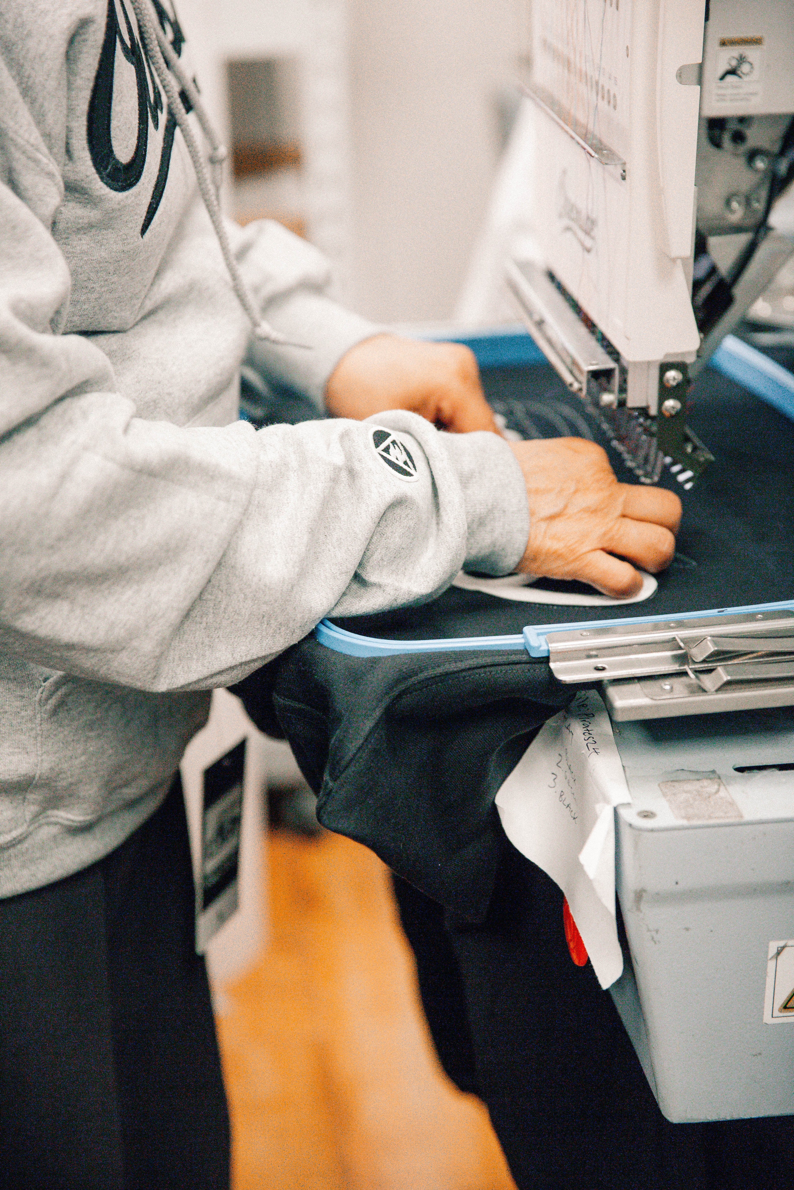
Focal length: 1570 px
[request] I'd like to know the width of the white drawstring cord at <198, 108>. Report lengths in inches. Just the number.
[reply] 0.3
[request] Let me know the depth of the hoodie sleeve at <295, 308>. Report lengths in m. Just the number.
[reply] 1.151
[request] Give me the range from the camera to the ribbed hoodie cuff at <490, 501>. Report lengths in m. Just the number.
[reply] 0.907
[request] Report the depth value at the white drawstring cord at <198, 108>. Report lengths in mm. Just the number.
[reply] 1011
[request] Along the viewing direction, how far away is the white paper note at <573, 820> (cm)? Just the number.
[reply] 85.6
